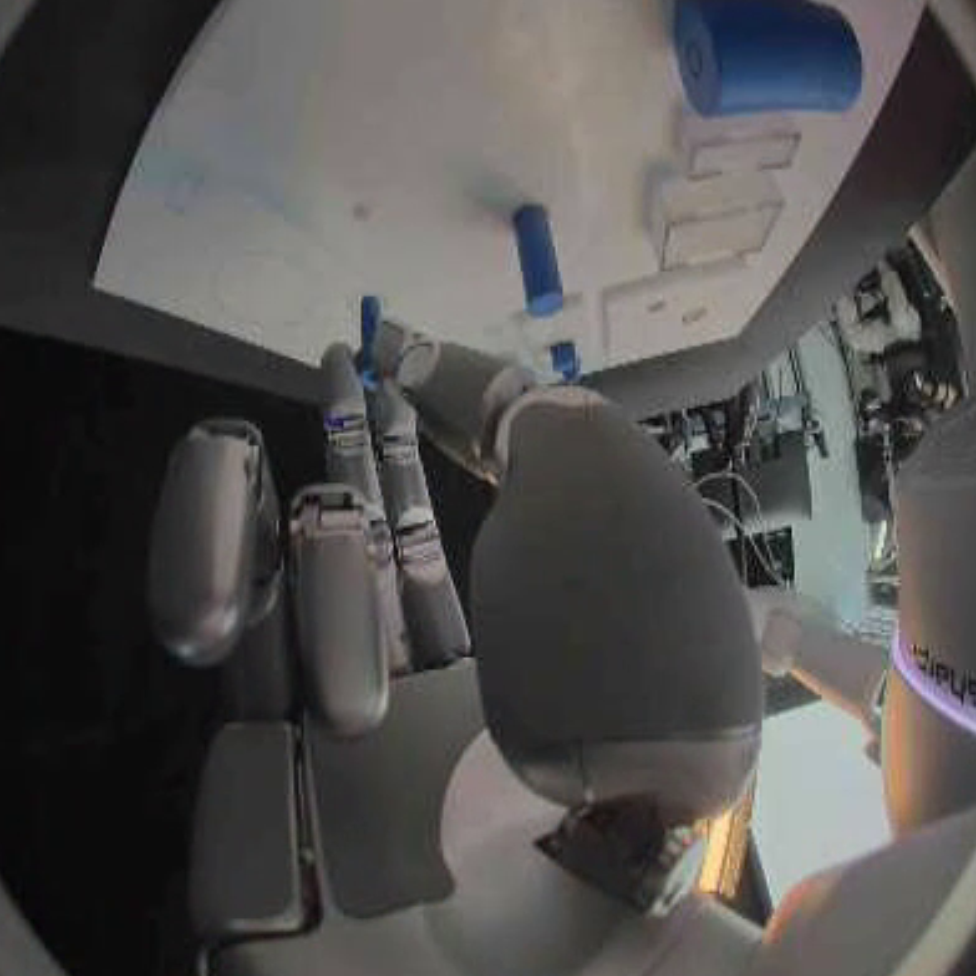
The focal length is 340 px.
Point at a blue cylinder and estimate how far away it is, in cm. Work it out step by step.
Pixel: (534, 240)
Edge pixels: (529, 204), (547, 315)
Size in pixels = sqrt((547 - 529)^2 + (315 - 204)^2) = 112 px
Physical size: about 4.5 cm
Distance = focal length * physical size / size in pixels = 340 * 4.5 / 112 = 13.7 cm
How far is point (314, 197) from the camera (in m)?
0.114
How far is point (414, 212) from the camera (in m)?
0.134
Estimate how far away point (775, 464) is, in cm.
116.8
